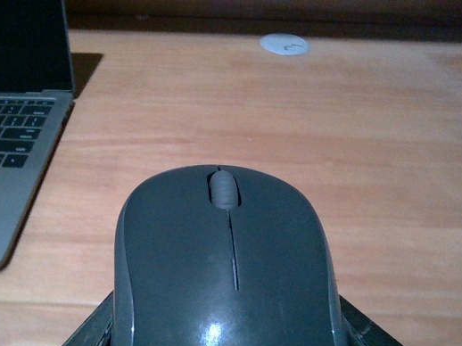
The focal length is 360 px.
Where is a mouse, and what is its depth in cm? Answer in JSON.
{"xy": [228, 333], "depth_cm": 7.1}
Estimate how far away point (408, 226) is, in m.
0.264
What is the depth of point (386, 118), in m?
0.376
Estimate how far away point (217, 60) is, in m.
0.468
